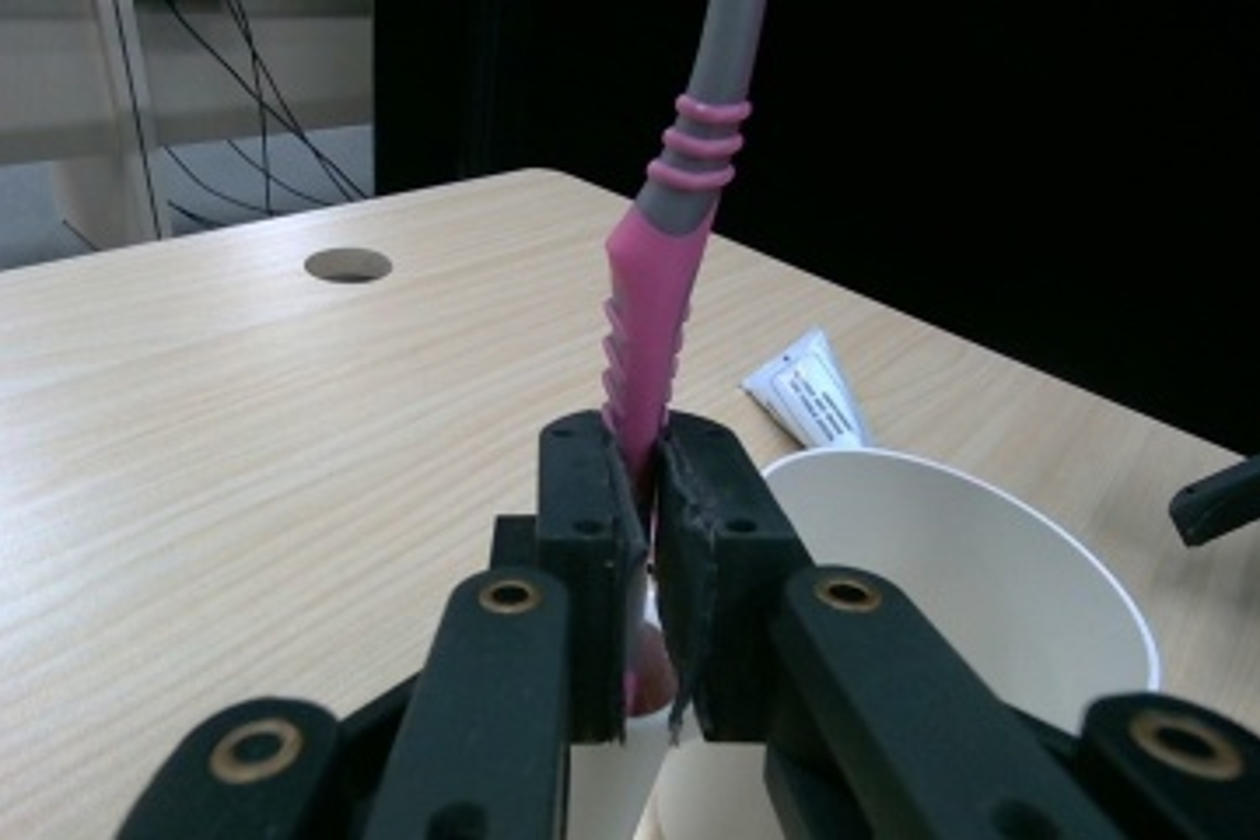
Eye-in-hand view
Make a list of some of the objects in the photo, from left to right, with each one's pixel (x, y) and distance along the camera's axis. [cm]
1. white toothpaste tube: [803, 386], 34.2 cm
2. white cup: [1016, 596], 16.5 cm

